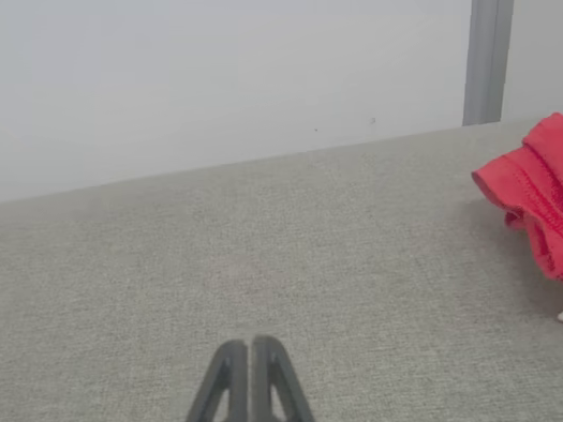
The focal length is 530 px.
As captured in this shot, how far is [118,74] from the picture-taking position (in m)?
0.594

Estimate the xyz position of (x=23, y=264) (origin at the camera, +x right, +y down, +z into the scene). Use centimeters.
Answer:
(-16.6, 3.4, 32.5)

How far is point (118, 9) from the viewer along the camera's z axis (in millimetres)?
566

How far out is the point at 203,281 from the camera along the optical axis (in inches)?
11.26

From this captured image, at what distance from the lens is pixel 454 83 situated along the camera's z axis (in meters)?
0.649

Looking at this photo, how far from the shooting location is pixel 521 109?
0.721m

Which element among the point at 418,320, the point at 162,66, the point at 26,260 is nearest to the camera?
the point at 418,320

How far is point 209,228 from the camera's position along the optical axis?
332 millimetres

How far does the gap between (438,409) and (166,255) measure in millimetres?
174

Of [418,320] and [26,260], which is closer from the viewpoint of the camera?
[418,320]

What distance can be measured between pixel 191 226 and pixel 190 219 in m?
0.012

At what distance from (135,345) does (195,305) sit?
3.7 centimetres

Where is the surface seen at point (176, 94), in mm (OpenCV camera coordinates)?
(-121, -132, 612)

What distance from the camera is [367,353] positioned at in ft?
0.764

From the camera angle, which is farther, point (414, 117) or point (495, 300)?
point (414, 117)

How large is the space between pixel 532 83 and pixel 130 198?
55.8 centimetres

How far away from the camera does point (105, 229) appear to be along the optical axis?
13.76 inches

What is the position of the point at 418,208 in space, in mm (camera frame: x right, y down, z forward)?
(83, -1, 331)

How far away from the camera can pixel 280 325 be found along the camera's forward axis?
0.251 meters

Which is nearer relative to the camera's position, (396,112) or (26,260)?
(26,260)

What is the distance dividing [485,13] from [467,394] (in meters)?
0.571

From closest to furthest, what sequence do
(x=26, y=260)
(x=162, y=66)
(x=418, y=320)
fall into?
(x=418, y=320) → (x=26, y=260) → (x=162, y=66)

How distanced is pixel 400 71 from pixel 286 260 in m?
0.410
